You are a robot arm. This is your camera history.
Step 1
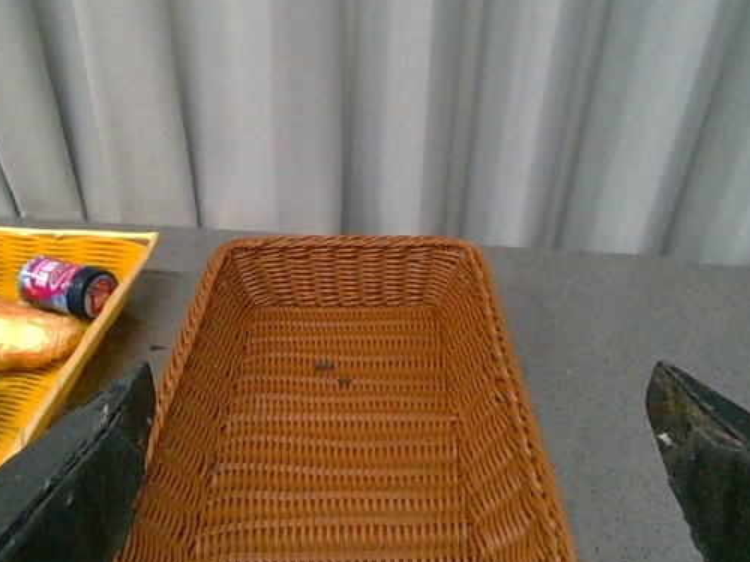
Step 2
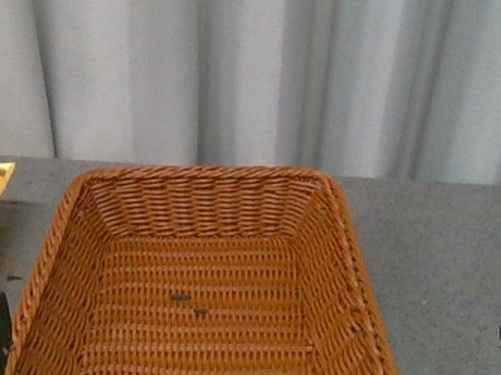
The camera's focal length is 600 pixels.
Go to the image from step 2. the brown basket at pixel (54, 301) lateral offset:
4.4 inches to the left.
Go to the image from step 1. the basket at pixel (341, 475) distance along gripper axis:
7.7 inches.
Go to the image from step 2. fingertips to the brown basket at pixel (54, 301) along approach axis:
10.0 inches.
